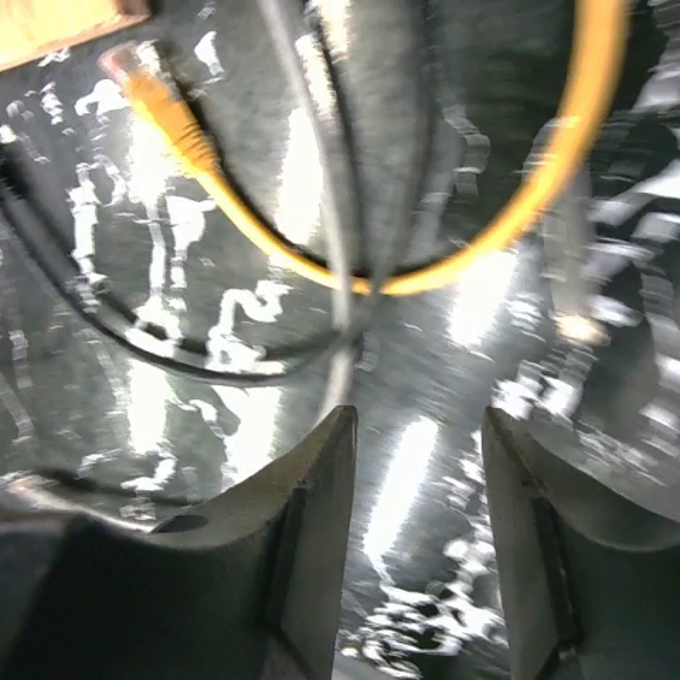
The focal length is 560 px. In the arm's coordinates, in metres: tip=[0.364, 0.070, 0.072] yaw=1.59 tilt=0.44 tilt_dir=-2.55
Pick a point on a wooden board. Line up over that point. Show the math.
Wooden board: pixel (12, 34)
Where the gripper would land: (464, 315)
Offset right in the image: about -0.151 m
Offset up in the image: about 0.093 m
Image right, in the arm's axes = (cos(yaw), sin(yaw)) = (cos(1.59), sin(1.59)) = (-0.019, 1.000)
Image up, in the arm's axes = (-sin(yaw), cos(yaw)) = (-1.000, -0.019)
Move = offset right * image right + offset up * image up = -0.151 * (-0.019, 1.000) + 0.093 * (-1.000, -0.019) = (-0.090, -0.153) m
Target = tip + move = (0.364, 0.070) + (-0.090, -0.153) = (0.274, -0.083) m
Distance to move = sqrt((-0.090)^2 + (-0.153)^2) = 0.178 m
Lined up before the move (within 0.02 m)? 0.178 >= 0.02, so no
